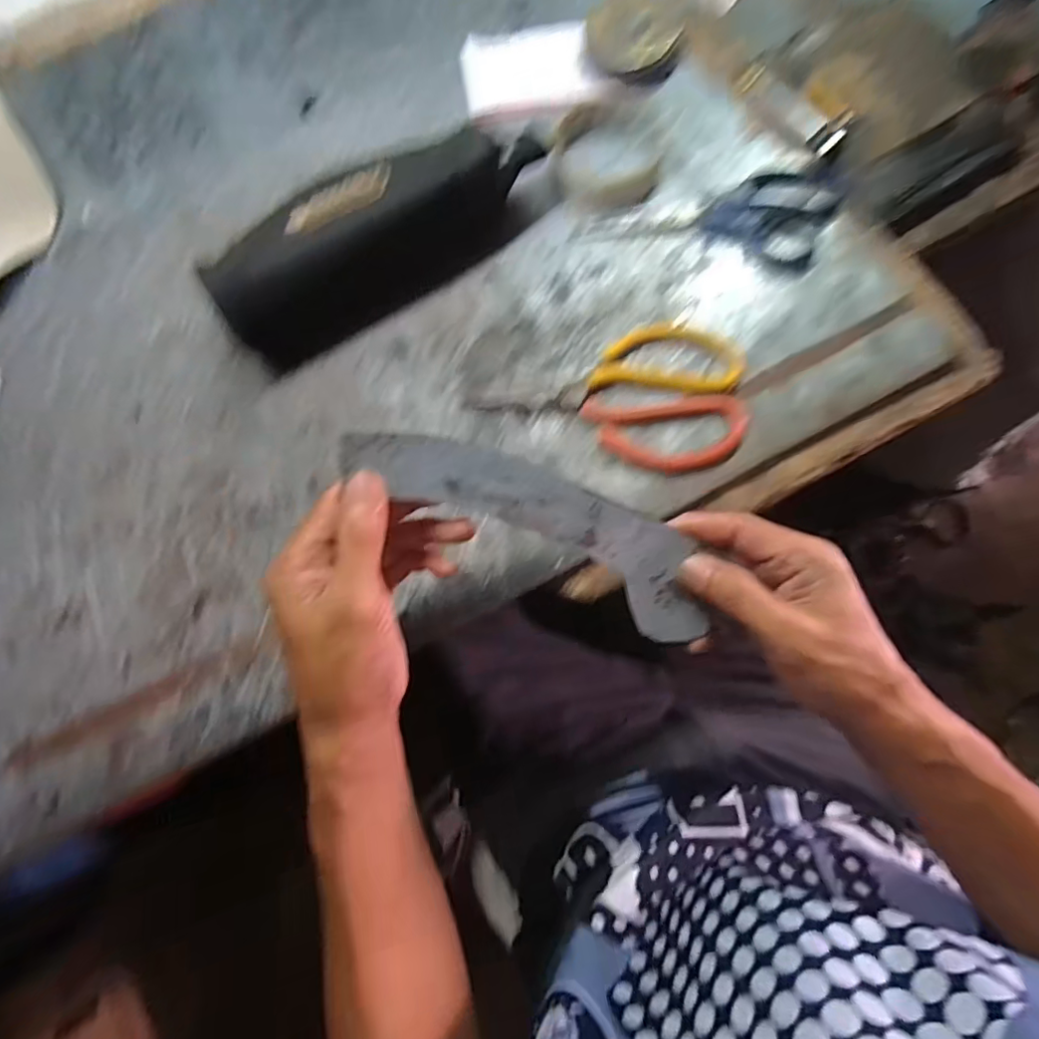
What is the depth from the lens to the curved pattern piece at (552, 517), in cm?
28.8
